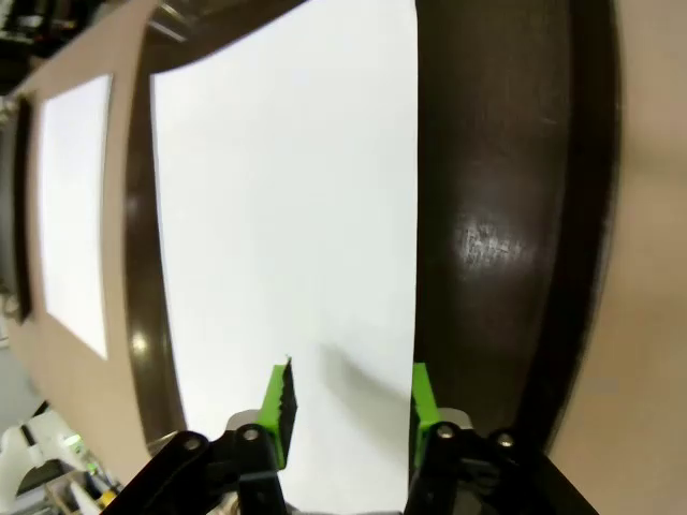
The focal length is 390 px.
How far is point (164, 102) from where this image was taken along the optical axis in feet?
0.789

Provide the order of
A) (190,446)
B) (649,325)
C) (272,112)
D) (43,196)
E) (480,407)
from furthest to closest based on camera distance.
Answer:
(43,196)
(272,112)
(480,407)
(649,325)
(190,446)

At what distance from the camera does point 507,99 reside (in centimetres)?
14.1

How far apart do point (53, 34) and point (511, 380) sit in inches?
125.26

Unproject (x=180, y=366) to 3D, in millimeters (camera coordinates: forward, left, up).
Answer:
(275, 127, -75)

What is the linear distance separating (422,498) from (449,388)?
4.00 inches

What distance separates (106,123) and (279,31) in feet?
0.709

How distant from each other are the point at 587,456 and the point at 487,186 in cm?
13.4

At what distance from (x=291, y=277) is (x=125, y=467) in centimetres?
40.8

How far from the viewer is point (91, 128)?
0.316 m

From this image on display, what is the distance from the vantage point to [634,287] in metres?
0.125

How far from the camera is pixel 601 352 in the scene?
136mm

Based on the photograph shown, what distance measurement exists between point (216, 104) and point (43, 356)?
587 millimetres

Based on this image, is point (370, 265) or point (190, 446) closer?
point (190, 446)

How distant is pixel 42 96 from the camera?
0.405 metres

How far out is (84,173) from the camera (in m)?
0.331

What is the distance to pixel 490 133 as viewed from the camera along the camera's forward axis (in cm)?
14.8

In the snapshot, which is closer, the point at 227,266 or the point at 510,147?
the point at 510,147

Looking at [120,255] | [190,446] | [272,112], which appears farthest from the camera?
[120,255]

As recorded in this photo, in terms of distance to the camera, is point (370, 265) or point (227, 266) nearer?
point (370, 265)

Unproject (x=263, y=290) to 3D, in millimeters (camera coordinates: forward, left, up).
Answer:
(220, 47, -12)

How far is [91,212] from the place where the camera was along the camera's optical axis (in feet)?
1.079

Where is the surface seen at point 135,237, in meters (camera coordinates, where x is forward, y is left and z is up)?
(0.253, 0.152, 0.023)
